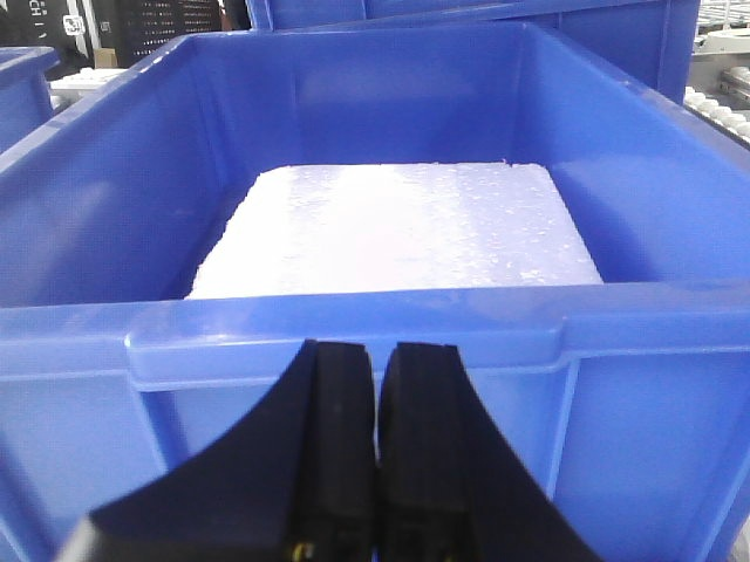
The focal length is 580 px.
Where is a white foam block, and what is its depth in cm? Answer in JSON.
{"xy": [393, 228], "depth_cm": 40.0}
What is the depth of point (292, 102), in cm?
59.8
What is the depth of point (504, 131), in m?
0.605
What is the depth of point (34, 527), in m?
0.227
